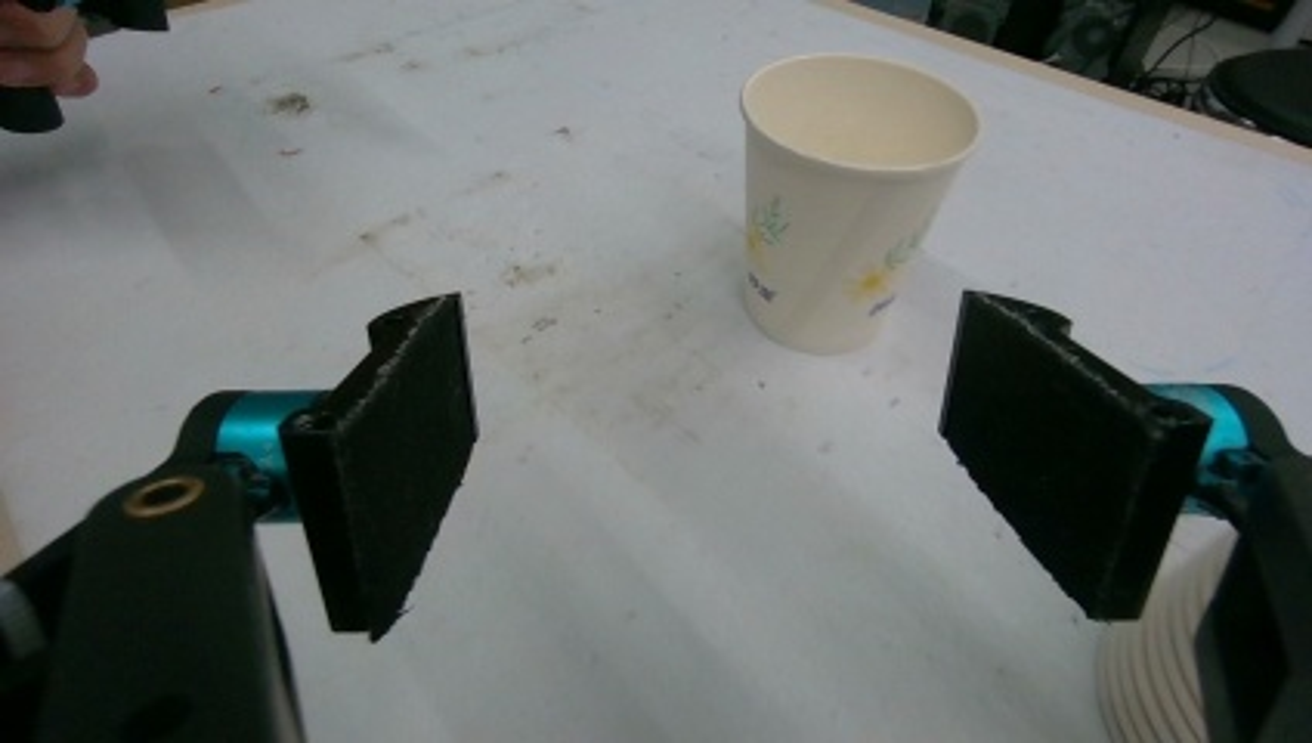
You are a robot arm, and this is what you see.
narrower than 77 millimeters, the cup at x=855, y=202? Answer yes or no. yes
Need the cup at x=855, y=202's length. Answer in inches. about 3.7 inches
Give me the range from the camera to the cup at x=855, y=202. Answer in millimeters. about 186 millimeters
